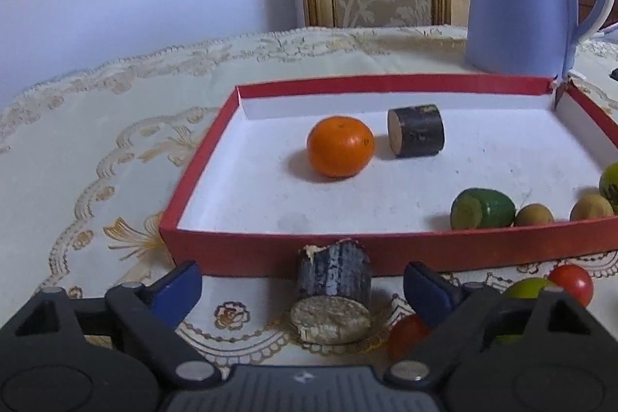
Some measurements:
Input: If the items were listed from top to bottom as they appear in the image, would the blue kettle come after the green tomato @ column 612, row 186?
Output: no
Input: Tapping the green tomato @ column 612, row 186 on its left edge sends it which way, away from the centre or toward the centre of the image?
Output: away from the centre
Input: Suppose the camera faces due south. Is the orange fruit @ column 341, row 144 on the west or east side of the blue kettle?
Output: east
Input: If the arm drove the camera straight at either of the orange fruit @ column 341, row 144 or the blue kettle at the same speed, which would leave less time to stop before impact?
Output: the orange fruit
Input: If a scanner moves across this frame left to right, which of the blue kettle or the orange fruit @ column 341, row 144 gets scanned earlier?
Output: the orange fruit
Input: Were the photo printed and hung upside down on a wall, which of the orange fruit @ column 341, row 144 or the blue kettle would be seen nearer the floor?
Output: the blue kettle
